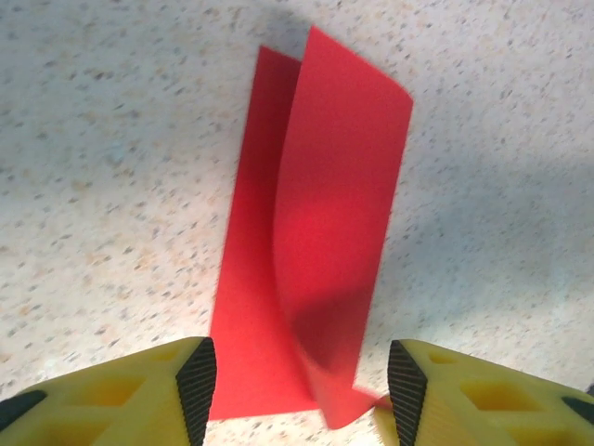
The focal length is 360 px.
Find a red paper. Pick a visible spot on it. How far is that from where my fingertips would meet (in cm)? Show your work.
Where the fingertips would meet: at (301, 355), depth ≈ 9.3 cm
Red paper: at (329, 118), depth ≈ 19.5 cm
Ahead = object depth - fingertip depth = 19.5 - 9.3 = 10.2 cm
Right of the fingertips ≈ 1.6 cm
Down from the fingertips ≈ -9.0 cm
Straight-line distance = √(ahead² + right² + down²) = √(10.2² + 1.6² + (-9.0)²) = 13.7 cm
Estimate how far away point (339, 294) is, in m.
0.211
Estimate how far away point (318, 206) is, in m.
0.198
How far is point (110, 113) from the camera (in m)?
0.150
